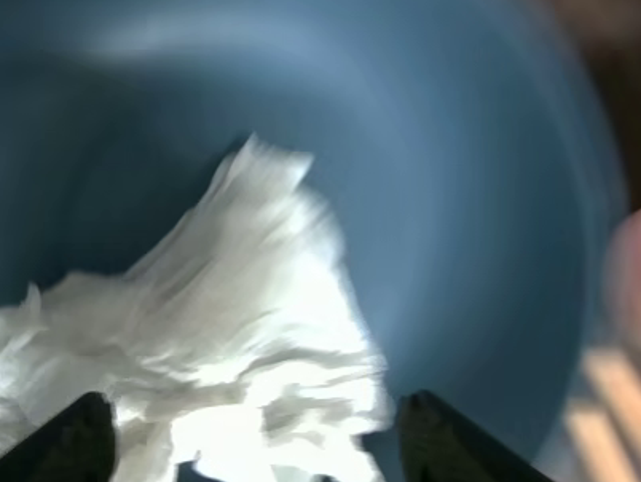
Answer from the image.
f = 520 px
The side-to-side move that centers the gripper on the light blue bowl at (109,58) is 4.8 cm left.
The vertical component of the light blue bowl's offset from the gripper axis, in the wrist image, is 4.9 cm up.
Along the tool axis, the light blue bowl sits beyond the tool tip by 11.1 cm.
